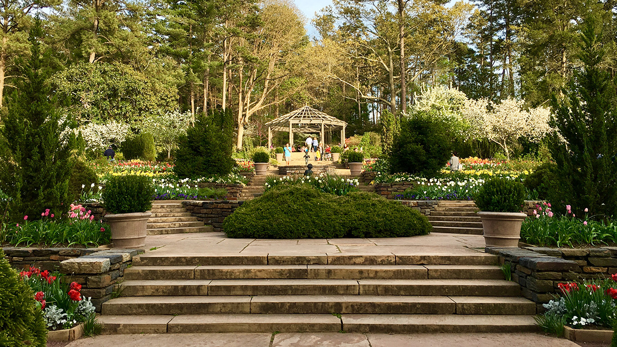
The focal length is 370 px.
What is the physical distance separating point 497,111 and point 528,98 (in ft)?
15.0

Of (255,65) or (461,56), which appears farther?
(461,56)

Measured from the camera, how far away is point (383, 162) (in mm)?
15500

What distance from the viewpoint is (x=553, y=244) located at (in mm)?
4930

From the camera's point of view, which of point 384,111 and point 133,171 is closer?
point 133,171

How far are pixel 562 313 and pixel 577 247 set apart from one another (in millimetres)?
1257

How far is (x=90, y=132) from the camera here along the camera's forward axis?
20.8 meters

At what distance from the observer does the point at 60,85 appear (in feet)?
73.5

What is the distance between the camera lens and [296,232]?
6738 millimetres

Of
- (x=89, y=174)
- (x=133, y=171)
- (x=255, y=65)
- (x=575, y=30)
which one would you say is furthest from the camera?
(x=255, y=65)

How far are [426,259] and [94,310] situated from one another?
3925 millimetres

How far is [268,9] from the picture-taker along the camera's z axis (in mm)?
27562

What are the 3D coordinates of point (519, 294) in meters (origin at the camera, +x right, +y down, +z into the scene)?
(2.43, 1.39, 4.30)

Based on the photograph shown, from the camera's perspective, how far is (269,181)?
11094mm

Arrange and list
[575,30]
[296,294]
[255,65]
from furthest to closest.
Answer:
[255,65], [575,30], [296,294]

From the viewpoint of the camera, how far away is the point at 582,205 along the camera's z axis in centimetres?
545

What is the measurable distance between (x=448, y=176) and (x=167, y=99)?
2077 cm

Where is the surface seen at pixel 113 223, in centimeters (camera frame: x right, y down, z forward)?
(-275, 71, 525)

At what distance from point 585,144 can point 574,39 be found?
2141 centimetres

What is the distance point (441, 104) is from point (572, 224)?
20745 millimetres

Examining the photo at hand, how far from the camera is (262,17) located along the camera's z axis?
27266 mm

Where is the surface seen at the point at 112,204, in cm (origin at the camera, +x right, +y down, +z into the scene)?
(-279, 45, 531)

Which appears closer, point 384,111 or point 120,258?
point 120,258
